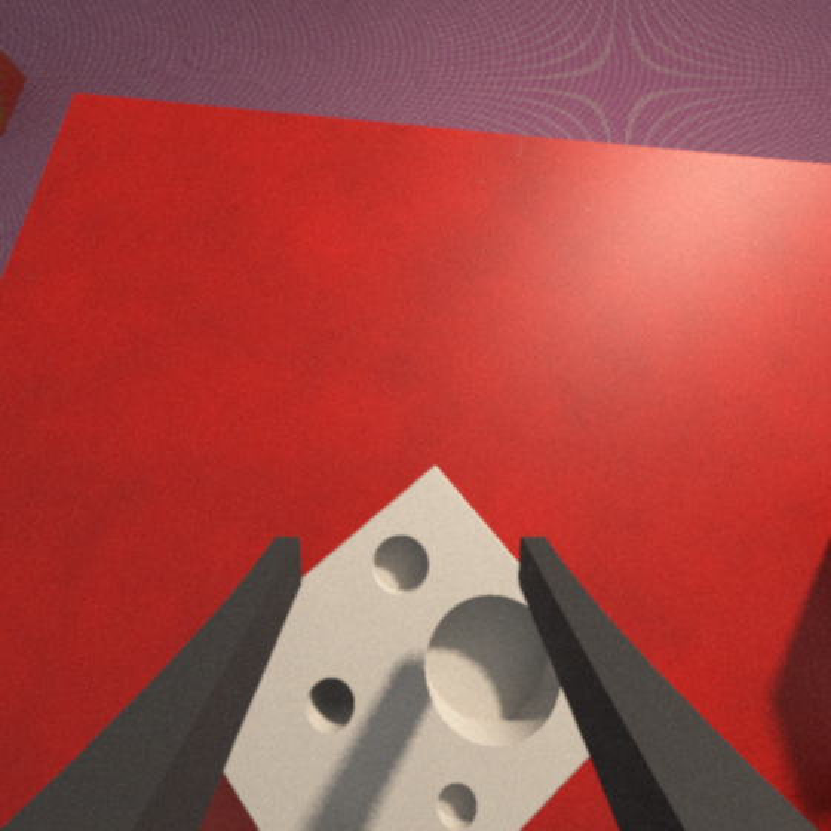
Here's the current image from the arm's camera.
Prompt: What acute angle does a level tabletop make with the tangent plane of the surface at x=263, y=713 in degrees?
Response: 0 degrees.

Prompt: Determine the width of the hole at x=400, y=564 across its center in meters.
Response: 0.022 m.

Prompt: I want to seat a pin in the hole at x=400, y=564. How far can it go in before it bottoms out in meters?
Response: 0.010 m.

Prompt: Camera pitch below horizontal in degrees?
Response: 76 degrees.

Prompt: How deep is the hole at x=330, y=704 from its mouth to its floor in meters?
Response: 0.024 m.

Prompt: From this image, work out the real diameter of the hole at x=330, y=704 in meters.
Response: 0.017 m.

